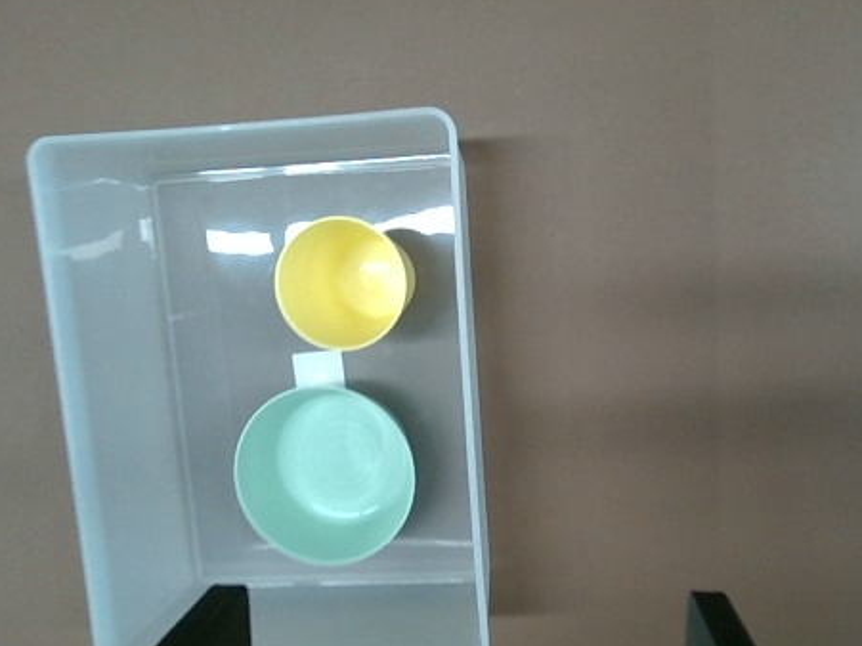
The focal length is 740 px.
the cup at pixel [344, 278] less than 8 inches from the end effector fingertips
Write 1 for yes and 0 for no.
0
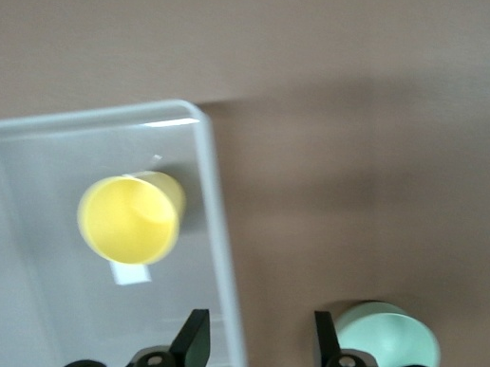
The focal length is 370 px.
the cup at pixel [377, 328] less than 5.6 inches from the end effector fingertips
Write 1 for yes and 0 for no.
0
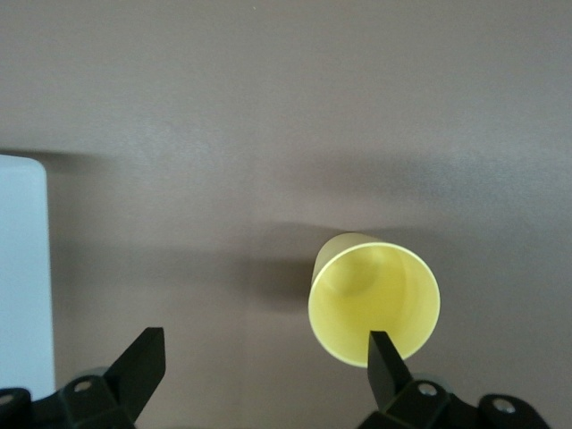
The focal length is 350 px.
the cup at pixel [372, 285] less than 7.1 inches from the end effector fingertips
Write 1 for yes and 0 for no.
1
